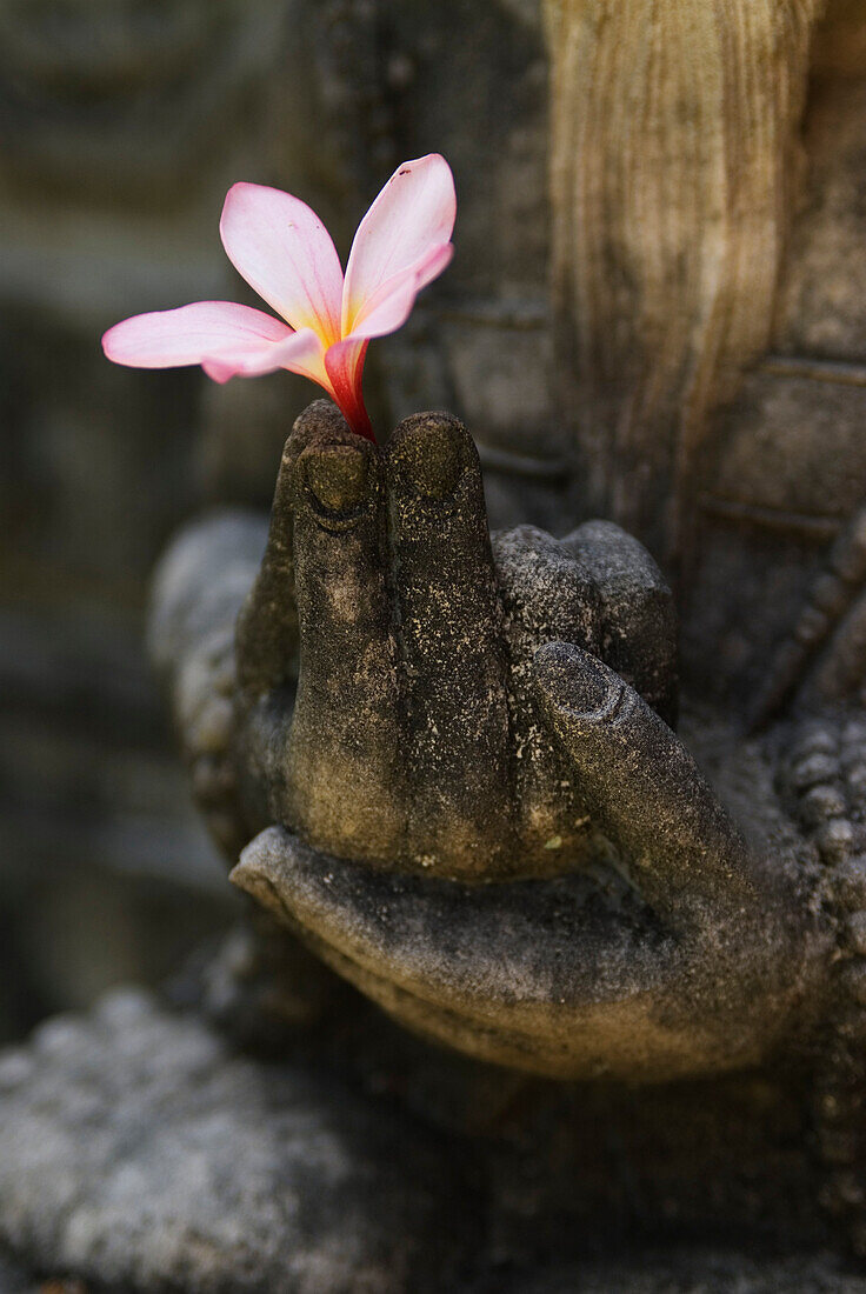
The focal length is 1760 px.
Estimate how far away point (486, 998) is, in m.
0.371
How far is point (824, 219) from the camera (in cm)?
42.0
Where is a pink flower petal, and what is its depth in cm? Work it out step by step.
Pixel: (214, 340)
Endpoints: (105, 335), (320, 348)
Apparent span = √((320 - 105)² + (348 - 335)²) = 215 px
Actual span ≈ 4.0 cm
Depth = focal length × actual span / apparent span = 1760 × 4.0 / 215 = 32.7 cm
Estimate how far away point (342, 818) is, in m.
0.376
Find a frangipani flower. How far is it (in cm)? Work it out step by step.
Pixel: (307, 287)
Endpoints: (115, 362), (454, 215)
Apparent span = √((454 - 115)² + (362 - 215)²) = 369 px
Actual span ≈ 6.9 cm
Depth = focal length × actual span / apparent span = 1760 × 6.9 / 369 = 32.9 cm
